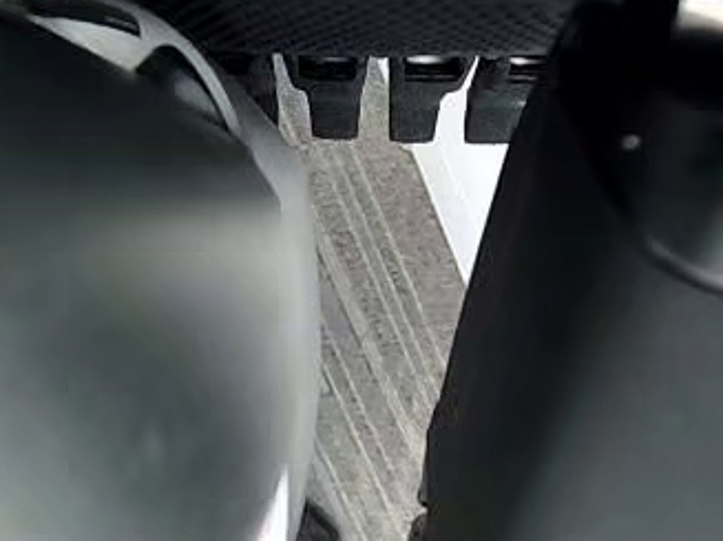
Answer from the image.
Question: quick q: pixel (346, 383) under 36 centimetres from the cam? Return a boolean.
Answer: False

Question: Depth of pixel (284, 438) from the viewer? Tell me briefly.
Answer: Approximately 7.3 centimetres.

Question: Based on this photo, what's the distance between pixel (147, 89) and pixel (228, 440)? Tell me briefly.
Answer: Estimated: 3.5 centimetres.

